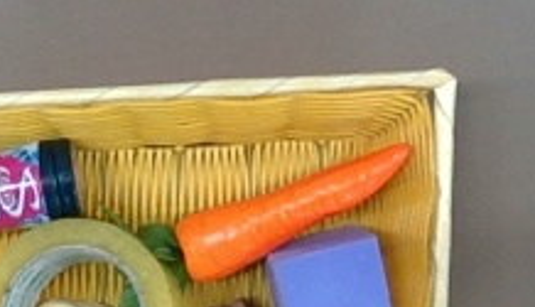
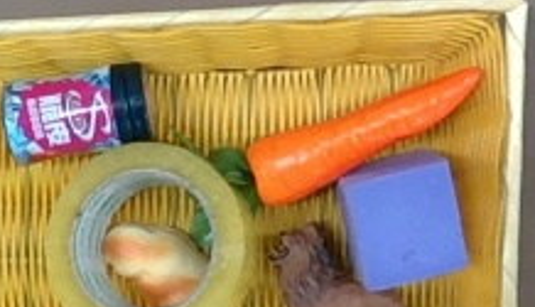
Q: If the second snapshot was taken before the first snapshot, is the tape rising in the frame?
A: no
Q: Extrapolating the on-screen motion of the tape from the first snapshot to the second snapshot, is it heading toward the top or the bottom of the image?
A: the top
